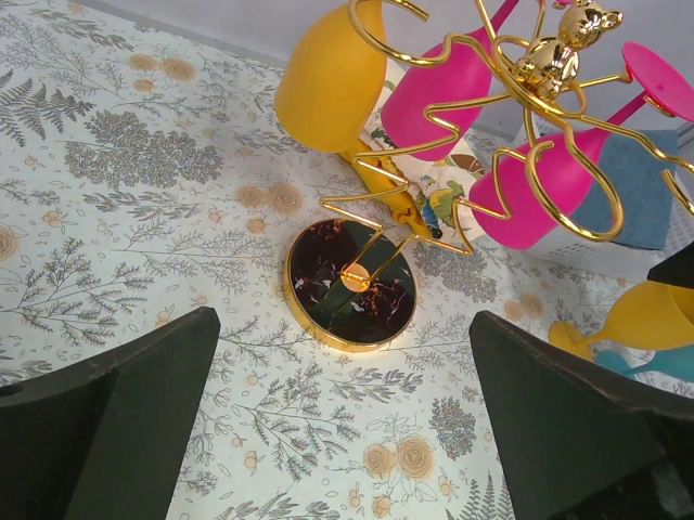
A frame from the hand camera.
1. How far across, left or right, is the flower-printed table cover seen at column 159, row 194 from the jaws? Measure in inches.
Left by 7.5 inches.
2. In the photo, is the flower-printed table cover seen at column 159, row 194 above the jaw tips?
Yes.
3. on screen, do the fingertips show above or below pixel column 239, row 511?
Above.
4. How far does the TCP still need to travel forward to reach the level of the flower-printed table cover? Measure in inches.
10.0 inches.
